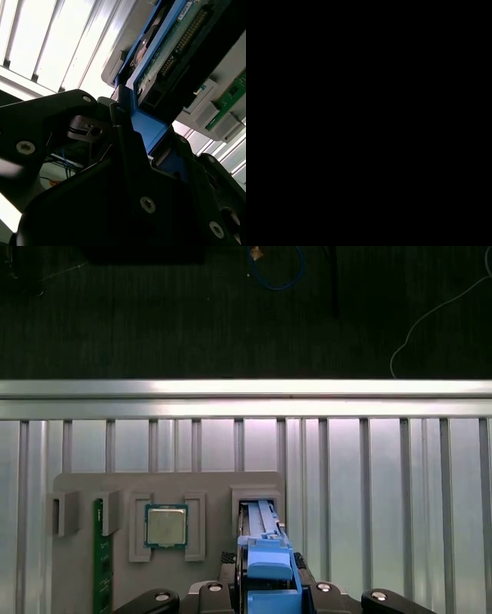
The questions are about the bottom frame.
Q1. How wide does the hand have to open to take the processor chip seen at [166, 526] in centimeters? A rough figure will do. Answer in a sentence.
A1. The width across the processor chip seen at [166, 526] works out to 4 cm.

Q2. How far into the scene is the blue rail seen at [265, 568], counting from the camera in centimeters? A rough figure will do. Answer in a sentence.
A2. The distance from the camera to the blue rail seen at [265, 568] is 12 cm.

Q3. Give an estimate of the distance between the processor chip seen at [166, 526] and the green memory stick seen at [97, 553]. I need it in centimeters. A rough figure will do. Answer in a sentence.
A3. A straight line from the processor chip seen at [166, 526] to the green memory stick seen at [97, 553] would be 6 cm long.

